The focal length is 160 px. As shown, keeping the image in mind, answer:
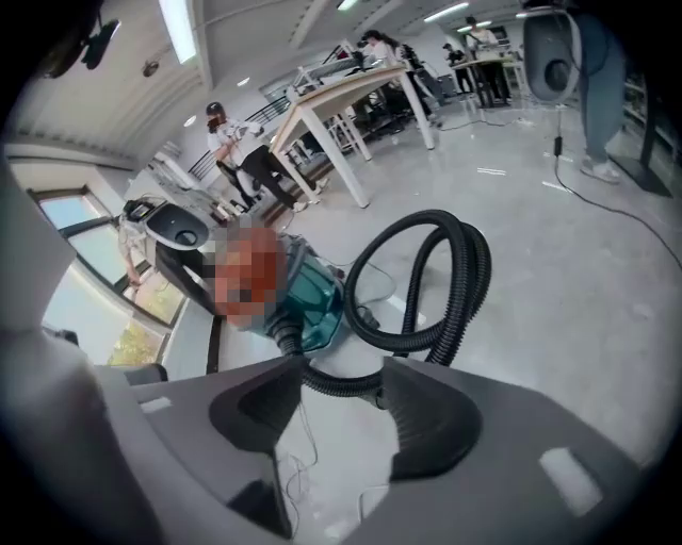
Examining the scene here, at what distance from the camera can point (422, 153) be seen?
1061 millimetres

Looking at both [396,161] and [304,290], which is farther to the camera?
[396,161]

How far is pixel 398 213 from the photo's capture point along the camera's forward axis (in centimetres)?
76.9

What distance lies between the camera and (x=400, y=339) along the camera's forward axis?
282 mm

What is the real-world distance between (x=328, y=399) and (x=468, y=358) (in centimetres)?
41.4

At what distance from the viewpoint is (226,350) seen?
95.9cm

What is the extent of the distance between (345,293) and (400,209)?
591 millimetres

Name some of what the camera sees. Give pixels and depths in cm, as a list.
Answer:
- hose (469,286): 19.8 cm

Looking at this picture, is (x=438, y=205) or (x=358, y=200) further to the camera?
(x=358, y=200)

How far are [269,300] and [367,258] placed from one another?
323 mm

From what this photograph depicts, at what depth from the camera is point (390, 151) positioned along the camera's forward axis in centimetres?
149.2

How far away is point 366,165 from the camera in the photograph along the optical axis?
159.7 centimetres

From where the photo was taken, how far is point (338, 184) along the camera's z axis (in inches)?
65.10

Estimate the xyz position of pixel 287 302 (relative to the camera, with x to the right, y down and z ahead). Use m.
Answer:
(-0.117, 0.057, 0.336)

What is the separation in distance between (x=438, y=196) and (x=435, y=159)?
538mm

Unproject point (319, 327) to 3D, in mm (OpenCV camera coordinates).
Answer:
(-58, 134, 410)

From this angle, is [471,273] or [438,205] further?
[438,205]

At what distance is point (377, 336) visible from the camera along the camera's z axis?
324 mm
